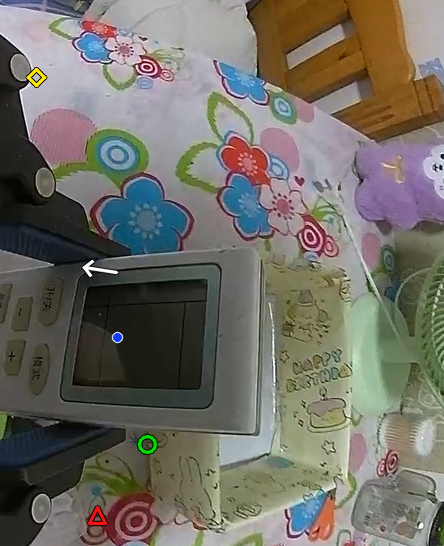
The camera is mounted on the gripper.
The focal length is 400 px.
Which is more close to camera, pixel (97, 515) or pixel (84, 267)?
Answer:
Pixel (84, 267)
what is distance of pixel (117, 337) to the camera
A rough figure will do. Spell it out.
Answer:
Ninety-three millimetres
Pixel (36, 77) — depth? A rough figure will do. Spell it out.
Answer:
Two hundred ninety-six millimetres
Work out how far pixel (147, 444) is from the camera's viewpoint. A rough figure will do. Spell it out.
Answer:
Three hundred ten millimetres
